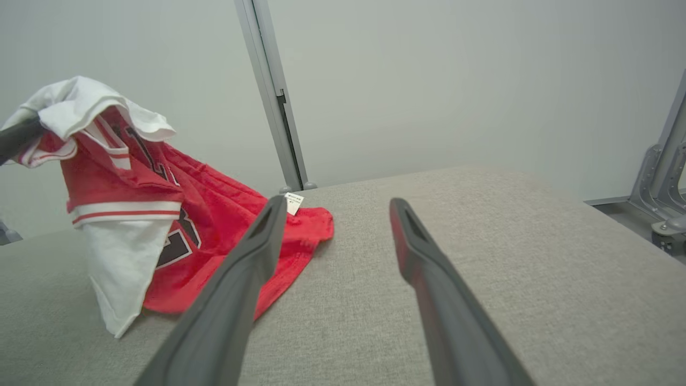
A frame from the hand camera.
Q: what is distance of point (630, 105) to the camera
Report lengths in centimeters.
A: It's 64.5 centimeters away.
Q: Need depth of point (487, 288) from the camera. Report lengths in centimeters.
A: 22.3 centimeters, roughly.
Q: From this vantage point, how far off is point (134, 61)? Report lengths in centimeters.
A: The camera is 59.5 centimeters from point (134, 61).
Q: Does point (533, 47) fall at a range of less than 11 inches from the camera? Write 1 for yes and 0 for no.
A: 0
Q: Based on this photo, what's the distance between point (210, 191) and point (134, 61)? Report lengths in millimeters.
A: approx 555 millimeters
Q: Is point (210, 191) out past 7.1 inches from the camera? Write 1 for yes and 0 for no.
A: 1
